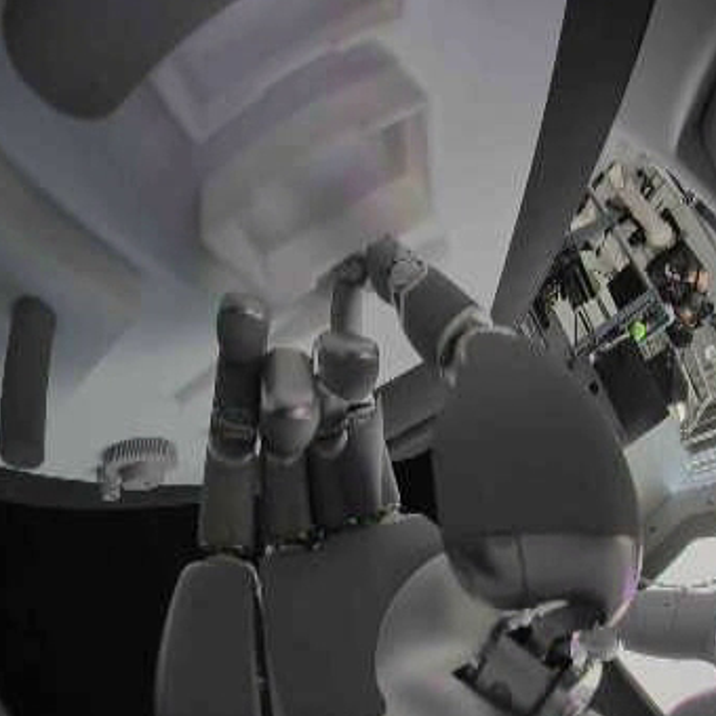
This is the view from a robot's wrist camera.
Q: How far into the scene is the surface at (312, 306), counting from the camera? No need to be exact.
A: about 147 millimetres
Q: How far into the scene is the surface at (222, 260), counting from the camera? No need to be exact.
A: about 101 millimetres
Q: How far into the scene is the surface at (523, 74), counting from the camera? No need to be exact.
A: about 71 millimetres
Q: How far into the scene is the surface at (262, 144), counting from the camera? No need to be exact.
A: about 74 millimetres
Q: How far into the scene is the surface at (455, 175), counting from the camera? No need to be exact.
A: about 107 millimetres
